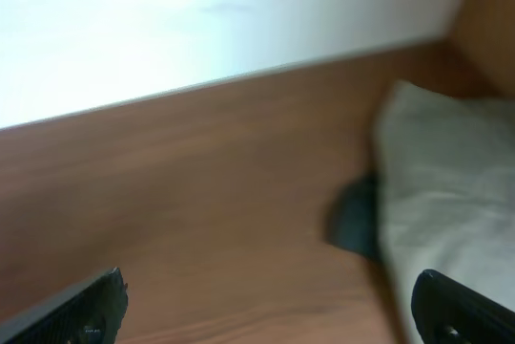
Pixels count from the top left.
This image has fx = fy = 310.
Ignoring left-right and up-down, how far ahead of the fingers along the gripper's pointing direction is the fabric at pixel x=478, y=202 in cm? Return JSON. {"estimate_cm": 27.7}
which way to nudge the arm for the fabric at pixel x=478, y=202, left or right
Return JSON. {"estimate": "right"}
